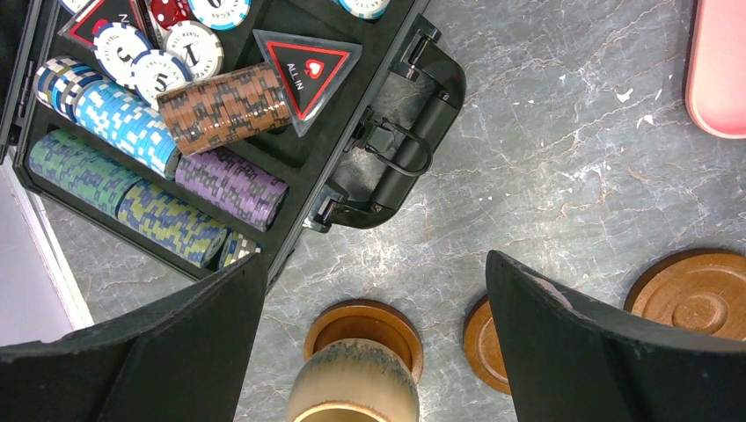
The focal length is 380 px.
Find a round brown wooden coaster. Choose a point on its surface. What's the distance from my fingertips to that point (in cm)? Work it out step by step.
Where the fingertips would meet: pixel (374, 259), depth ≈ 14.9 cm
Round brown wooden coaster: pixel (361, 318), depth ≈ 33.2 cm
Ahead = object depth − fingertip depth = 33.2 − 14.9 = 18.3 cm
Right of the fingertips ≈ -1.4 cm
Down from the fingertips ≈ 7.4 cm
Straight-line distance = √(ahead² + right² + down²) = √(18.3² + (-1.4)² + 7.4²) = 19.8 cm
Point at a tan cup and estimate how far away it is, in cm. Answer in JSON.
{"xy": [353, 387], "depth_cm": 26.3}
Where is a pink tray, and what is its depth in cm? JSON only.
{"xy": [716, 83], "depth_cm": 26.0}
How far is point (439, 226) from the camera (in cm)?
31.2
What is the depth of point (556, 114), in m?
0.280
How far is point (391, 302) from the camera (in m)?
0.336
